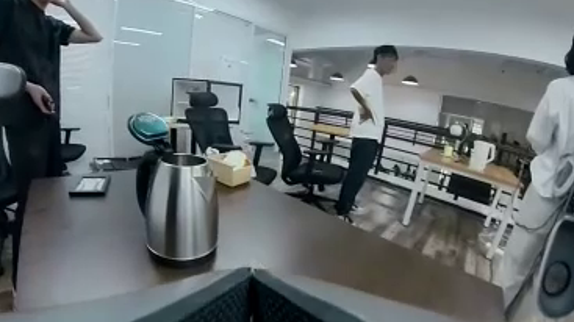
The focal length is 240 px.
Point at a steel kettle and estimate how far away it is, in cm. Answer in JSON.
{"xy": [177, 207], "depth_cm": 42.0}
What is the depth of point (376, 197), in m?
2.971
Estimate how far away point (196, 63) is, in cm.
332.5
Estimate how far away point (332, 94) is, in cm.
579.8
